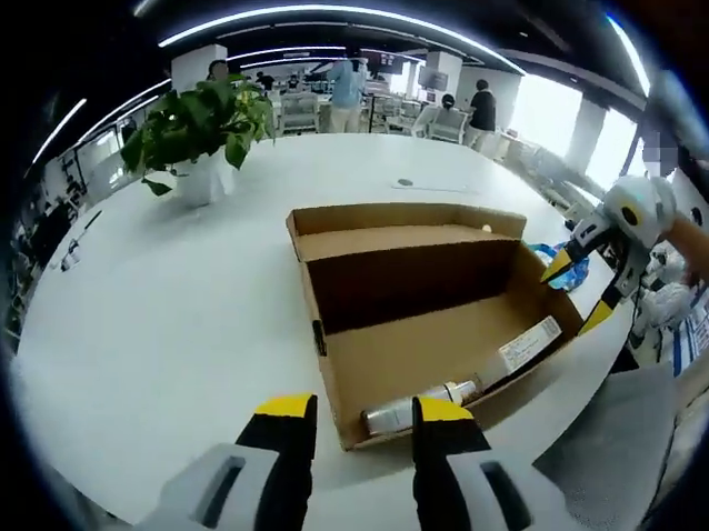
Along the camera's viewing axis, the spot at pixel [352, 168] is 60.4 centimetres out.
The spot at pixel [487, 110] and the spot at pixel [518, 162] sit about 140.0 centimetres from each other.
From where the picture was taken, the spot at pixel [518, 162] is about 311.4 centimetres away.
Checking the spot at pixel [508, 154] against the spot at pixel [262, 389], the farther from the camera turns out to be the spot at pixel [508, 154].
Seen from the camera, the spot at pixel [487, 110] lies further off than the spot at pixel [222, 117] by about 196.1 centimetres.
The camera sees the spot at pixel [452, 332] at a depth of 25.6 centimetres.
